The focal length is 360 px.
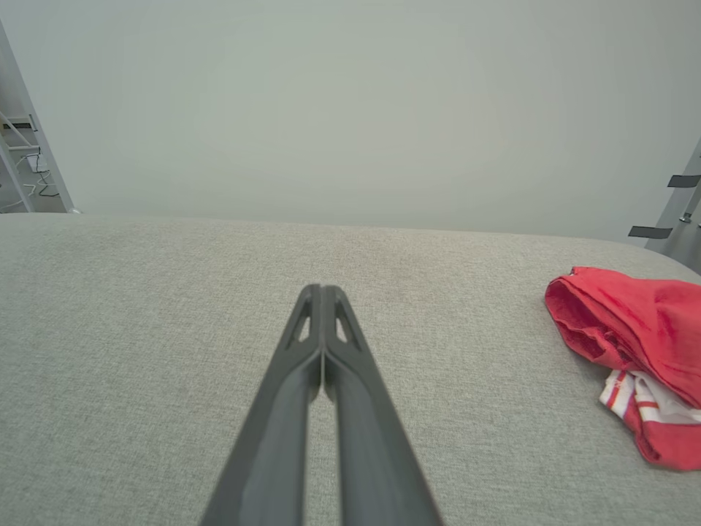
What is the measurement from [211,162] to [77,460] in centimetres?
59.0

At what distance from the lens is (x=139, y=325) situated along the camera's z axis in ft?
0.95

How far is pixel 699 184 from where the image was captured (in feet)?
2.02

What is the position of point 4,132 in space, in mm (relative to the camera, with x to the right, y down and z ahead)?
(-2604, -989, 2346)

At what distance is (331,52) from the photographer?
1.830 ft

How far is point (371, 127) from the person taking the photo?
613 mm

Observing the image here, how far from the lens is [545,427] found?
0.786ft

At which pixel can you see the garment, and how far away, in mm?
[669,357], 251 mm

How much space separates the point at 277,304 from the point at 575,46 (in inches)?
21.78

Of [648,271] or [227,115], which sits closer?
[648,271]

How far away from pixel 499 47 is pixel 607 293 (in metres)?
0.41

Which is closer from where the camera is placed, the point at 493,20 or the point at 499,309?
the point at 499,309

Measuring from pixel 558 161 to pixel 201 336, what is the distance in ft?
2.00

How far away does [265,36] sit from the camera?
0.55 metres

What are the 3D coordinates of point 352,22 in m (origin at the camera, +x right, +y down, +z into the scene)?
(0.002, -0.360, 0.533)

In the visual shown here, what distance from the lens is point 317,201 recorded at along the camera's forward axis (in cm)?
70.1

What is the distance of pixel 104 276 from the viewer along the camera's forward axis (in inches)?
13.55

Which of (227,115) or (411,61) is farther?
(227,115)
